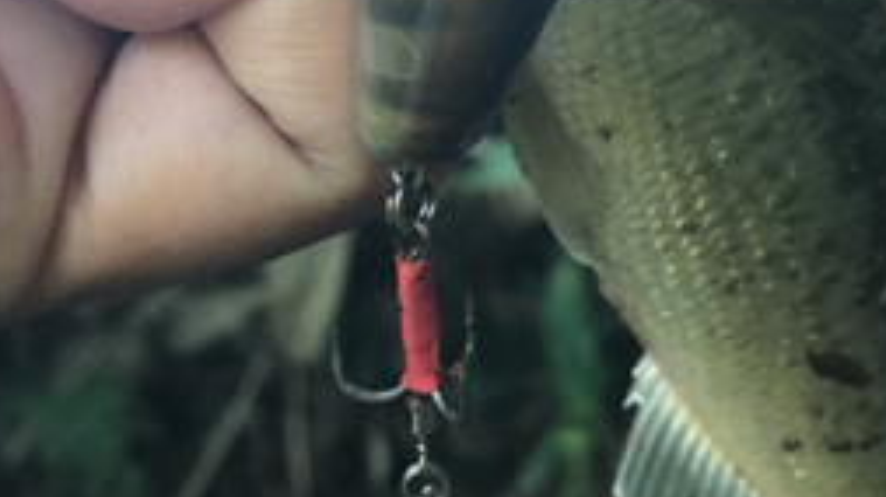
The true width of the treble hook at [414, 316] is 1.2 centimeters.
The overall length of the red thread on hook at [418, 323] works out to 1.1 centimeters.
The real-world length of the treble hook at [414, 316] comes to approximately 2.3 centimeters.
